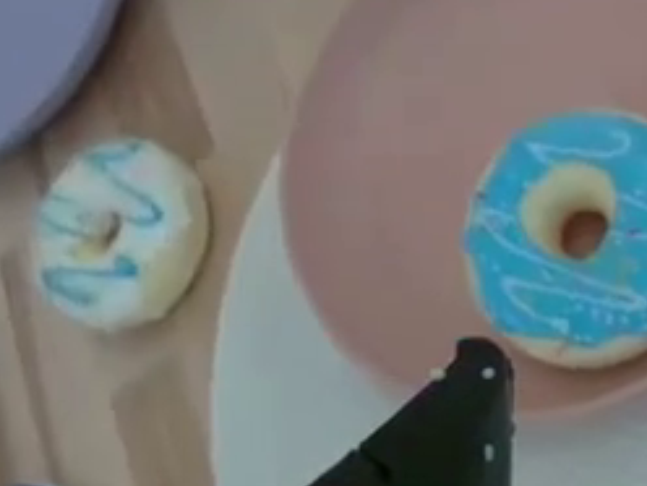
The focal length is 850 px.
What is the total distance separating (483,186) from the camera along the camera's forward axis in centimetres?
27.1

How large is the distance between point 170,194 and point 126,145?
0.034m

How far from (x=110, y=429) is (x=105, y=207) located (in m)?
0.094

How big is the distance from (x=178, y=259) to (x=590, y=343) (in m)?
0.185

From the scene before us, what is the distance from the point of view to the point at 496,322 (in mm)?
260

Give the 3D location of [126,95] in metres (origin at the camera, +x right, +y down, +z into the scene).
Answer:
(-0.091, -0.071, 0.439)

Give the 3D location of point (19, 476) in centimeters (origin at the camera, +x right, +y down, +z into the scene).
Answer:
(-12.9, 10.2, 41.4)

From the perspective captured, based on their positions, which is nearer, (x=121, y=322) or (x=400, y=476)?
(x=400, y=476)

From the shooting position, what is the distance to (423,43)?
0.332 m

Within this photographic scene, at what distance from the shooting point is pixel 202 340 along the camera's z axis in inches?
14.66

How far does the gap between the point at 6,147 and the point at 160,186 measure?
11.8cm

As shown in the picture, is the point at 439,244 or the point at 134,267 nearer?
the point at 439,244

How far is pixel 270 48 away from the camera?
1.291 ft

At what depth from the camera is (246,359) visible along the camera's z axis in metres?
0.354

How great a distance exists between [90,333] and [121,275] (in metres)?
0.058

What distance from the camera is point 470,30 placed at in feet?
1.059

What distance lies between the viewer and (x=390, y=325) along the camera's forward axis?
0.299 m

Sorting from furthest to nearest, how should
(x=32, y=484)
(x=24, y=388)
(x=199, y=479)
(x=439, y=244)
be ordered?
(x=24, y=388) → (x=32, y=484) → (x=199, y=479) → (x=439, y=244)

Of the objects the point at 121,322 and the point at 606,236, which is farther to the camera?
the point at 121,322

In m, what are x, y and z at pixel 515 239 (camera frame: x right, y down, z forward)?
(0.060, -0.001, 0.261)

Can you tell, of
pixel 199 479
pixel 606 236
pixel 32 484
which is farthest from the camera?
pixel 32 484

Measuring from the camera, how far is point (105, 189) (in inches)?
15.10

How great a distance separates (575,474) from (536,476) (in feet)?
0.045
